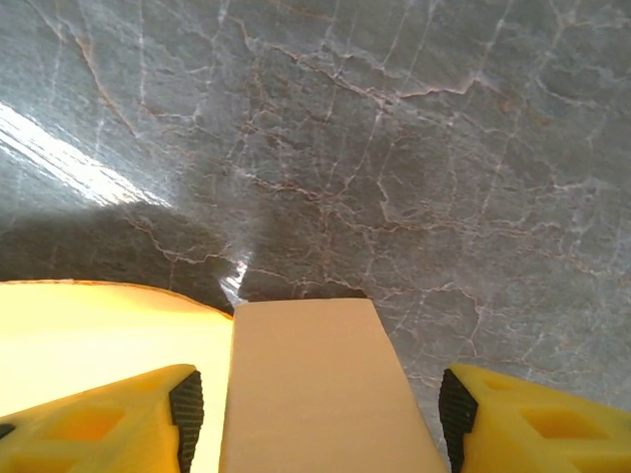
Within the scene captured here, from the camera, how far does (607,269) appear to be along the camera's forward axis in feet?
0.40

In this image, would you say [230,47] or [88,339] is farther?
[88,339]

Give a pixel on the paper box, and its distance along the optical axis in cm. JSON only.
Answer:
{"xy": [306, 359], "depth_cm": 9.6}

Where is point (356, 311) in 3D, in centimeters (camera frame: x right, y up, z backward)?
(1.2, -2.2, -11.4)

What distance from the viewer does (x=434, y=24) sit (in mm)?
88

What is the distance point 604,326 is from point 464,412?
8.6cm

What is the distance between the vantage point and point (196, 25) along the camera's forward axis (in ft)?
0.28

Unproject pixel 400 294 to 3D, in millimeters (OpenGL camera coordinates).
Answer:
(26, -18, -121)

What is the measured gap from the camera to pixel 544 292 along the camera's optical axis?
12.3cm

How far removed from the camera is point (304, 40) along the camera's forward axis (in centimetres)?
8.8

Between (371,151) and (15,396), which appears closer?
(371,151)

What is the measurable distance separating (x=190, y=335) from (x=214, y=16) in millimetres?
89

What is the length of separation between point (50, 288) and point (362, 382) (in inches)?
3.59

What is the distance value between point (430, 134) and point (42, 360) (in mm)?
135

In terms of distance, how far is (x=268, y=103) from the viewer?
0.09 metres

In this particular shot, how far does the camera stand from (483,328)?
129 millimetres

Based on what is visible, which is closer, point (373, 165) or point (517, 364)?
point (373, 165)

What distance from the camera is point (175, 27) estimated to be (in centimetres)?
8.6
